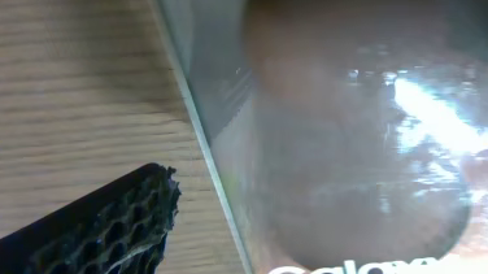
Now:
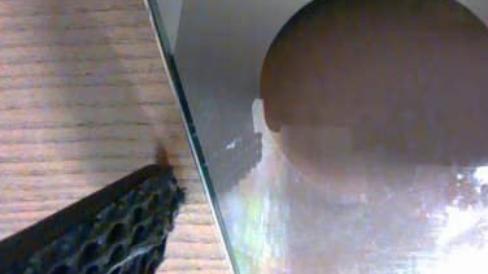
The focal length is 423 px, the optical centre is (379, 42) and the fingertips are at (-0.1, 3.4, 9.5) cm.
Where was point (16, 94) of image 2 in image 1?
[22, 49]
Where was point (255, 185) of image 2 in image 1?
[242, 123]
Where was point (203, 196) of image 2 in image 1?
[195, 134]
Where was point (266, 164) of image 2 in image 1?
[252, 102]
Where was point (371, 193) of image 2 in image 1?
[340, 120]
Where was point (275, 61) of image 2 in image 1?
[251, 11]
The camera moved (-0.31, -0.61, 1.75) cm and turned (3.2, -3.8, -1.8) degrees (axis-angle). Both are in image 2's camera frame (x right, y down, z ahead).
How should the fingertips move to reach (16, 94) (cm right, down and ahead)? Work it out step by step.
Match in image 1: (22, 49)
Lens distortion: small
Corrected for the turn = (22, 49) rotated by (-3.2, 3.8, 1.8) degrees = (67, 61)
Parallax in x = 67 − 16 = 51 px
Pixels from centre = 67 − 379 = -312 px
Depth = (focal length × move right − pixels from centre × move ahead) ÷ parallax = (423 × (-0.31) − (-312) × 1.75) ÷ 51 = (-131.13 − (-546)) ÷ 51 = 414.87 ÷ 51 = 8.1 cm
Right of the camera = (x − centre x) × depth ÷ focal length = (16 − 379) × 8.1 ÷ 423 = -7.0 cm
Down from the camera = (y − centre y) × depth ÷ focal length = (94 − 42) × 8.1 ÷ 423 = 1.0 cm
From the fingertips = (right, down, depth) − fingertips = (-7.0, 1.0, 8.1) − (-0.1, 3.4, 9.5) = (-6.9, -2.4, -1.4) cm
Between the fingers? no
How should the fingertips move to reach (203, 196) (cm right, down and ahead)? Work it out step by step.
Match in image 1: (195, 134)
Lens distortion: small
Corrected for the turn = (195, 134) rotated by (-3.2, 3.8, 1.8) degrees = (222, 151)
Parallax in y = 151 − 196 = -45 px
Pixels from centre = 151 − 42 = 109 px
Depth = (focal length × move down − pixels from centre × move ahead) ÷ parallax = (423 × (-0.61) − 109 × 1.75) ÷ (-45) = (-258.03 − 190.75) ÷ (-45) = -448.78 ÷ (-45) = 10.0 cm
Right of the camera = (x − centre x) × depth ÷ focal length = (203 − 379) × 10.0 ÷ 423 = -4.2 cm
Down from the camera = (y − centre y) × depth ÷ focal length = (196 − 42) × 10.0 ÷ 423 = 3.6 cm
From the fingertips = (right, down, depth) − fingertips = (-4.2, 3.6, 10.0) − (-0.1, 3.4, 9.5) = (-4.1, 0.2, 0.5) cm
Between the fingers? maybe
